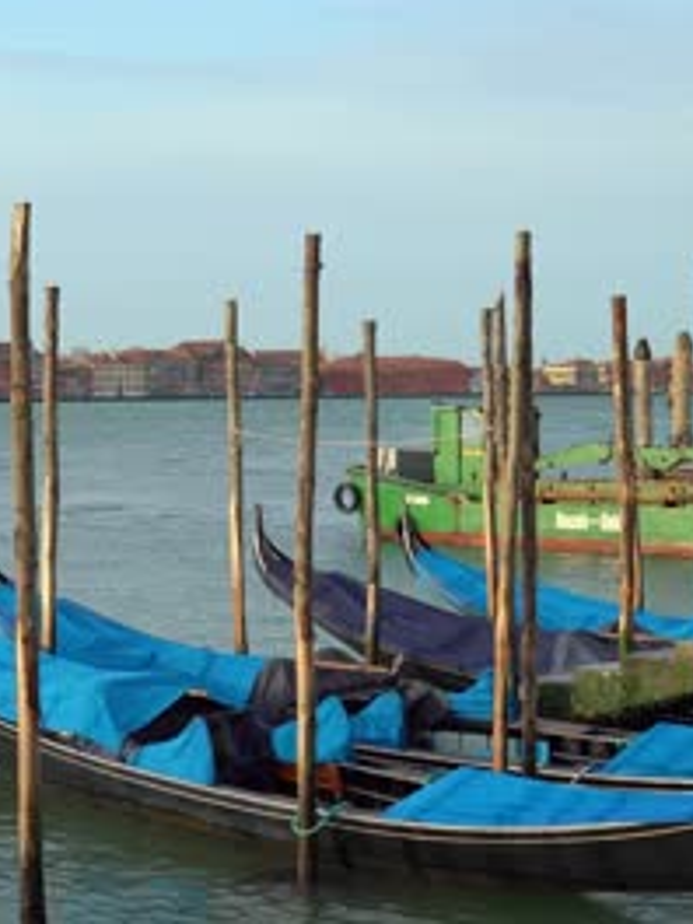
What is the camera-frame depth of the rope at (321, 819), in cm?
958.6
